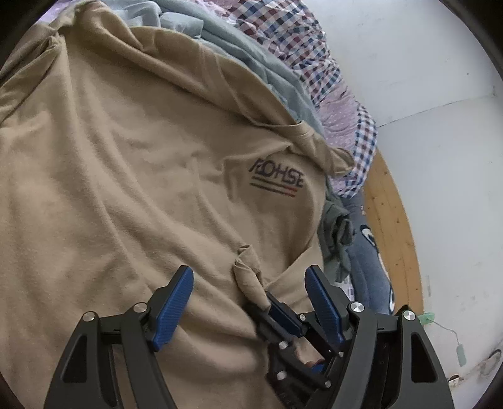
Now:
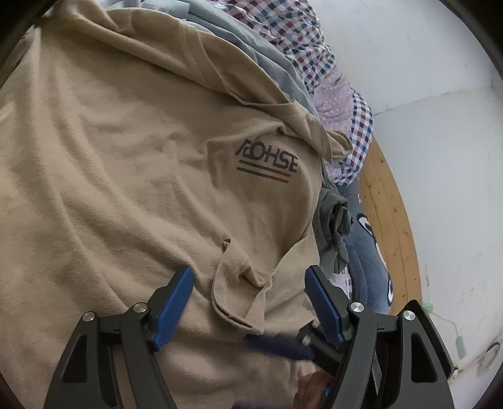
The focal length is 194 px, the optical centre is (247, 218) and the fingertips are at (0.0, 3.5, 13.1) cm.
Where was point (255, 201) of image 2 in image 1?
[265, 213]
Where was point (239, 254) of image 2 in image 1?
[252, 259]
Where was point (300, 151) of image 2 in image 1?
[306, 168]
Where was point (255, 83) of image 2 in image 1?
[267, 105]
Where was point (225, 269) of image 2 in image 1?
[239, 272]
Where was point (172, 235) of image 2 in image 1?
[196, 241]
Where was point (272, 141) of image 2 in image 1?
[281, 159]
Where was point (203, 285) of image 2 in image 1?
[221, 286]
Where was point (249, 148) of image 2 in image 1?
[261, 166]
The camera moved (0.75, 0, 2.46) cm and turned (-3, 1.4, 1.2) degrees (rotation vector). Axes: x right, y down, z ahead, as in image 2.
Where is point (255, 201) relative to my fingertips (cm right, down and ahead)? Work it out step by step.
Match in image 1: (265, 213)
Lens distortion: small
Corrected for the turn = (265, 213) rotated by (3, -1.4, -1.2) degrees = (260, 203)
Parallax in x = 260 - 255 = 5 px, too small to triangulate
Depth: about 21.6 cm
Right of the camera = (x - centre x) * depth / focal length = (255 - 247) * 21.6 / 194 = 0.9 cm
Down from the camera = (y - centre y) * depth / focal length = (201 - 218) * 21.6 / 194 = -1.9 cm
From the fingertips = (right, down, depth) - fingertips = (0.9, -1.9, 21.6) - (0.0, 3.5, 13.1) = (0.9, -5.4, 8.5) cm
Between the fingers? no
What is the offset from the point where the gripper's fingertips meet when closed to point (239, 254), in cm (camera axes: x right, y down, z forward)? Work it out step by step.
Match in image 1: (252, 259)
Lens distortion: small
Corrected for the turn = (252, 259) rotated by (3, -1.4, -1.2) degrees = (248, 248)
Parallax in x = 248 - 239 = 9 px, too small to triangulate
Depth: about 14.8 cm
Right of the camera = (x - centre x) * depth / focal length = (239 - 247) * 14.8 / 194 = -0.6 cm
Down from the camera = (y - centre y) * depth / focal length = (254 - 218) * 14.8 / 194 = 2.7 cm
From the fingertips = (right, down, depth) - fingertips = (-0.6, 2.7, 14.8) - (0.0, 3.5, 13.1) = (-0.6, -0.8, 1.7) cm
Between the fingers? no
